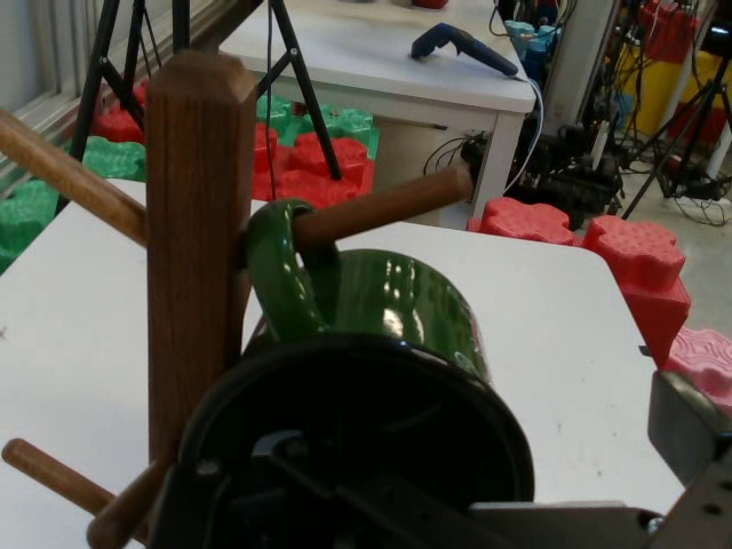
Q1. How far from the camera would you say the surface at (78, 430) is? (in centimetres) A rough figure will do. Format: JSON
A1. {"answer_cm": 49}

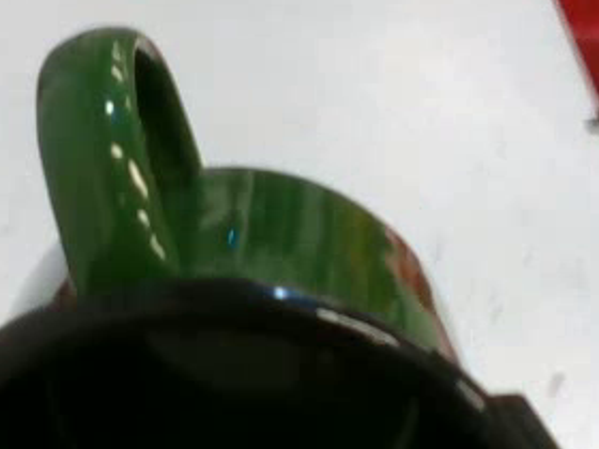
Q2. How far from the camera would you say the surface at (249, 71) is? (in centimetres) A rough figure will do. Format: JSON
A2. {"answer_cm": 75}

